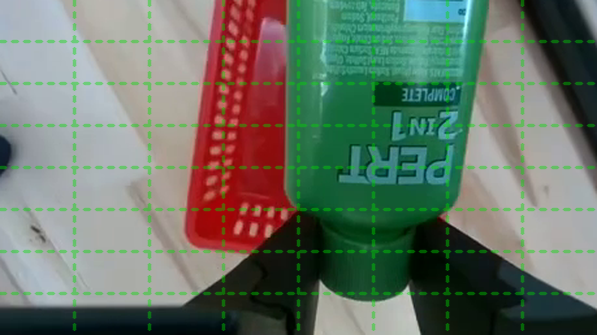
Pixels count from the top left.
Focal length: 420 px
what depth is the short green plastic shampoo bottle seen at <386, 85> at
7.7 centimeters.
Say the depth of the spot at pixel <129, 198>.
23.5 centimeters.
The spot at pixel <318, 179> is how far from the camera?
8.6 centimeters.
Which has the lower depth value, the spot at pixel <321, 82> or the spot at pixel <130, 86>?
The spot at pixel <321, 82>.
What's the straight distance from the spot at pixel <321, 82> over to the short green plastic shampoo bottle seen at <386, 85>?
1.2 centimeters.
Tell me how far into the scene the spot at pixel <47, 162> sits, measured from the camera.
23.1 centimeters.
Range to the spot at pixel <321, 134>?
8.2 centimeters.
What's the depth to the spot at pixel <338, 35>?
7.6 centimeters.
